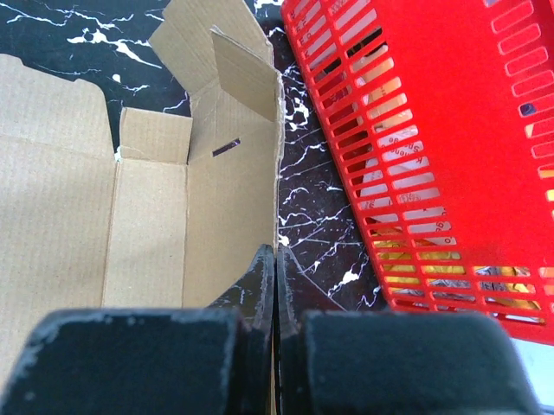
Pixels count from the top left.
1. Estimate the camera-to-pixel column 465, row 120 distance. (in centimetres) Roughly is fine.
about 27 cm
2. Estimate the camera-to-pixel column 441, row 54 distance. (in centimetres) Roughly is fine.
about 26 cm
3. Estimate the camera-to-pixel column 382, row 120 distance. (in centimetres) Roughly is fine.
about 32 cm
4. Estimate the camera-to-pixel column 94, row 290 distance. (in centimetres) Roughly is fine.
about 21 cm
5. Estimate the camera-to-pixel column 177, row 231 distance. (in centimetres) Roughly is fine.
about 24 cm
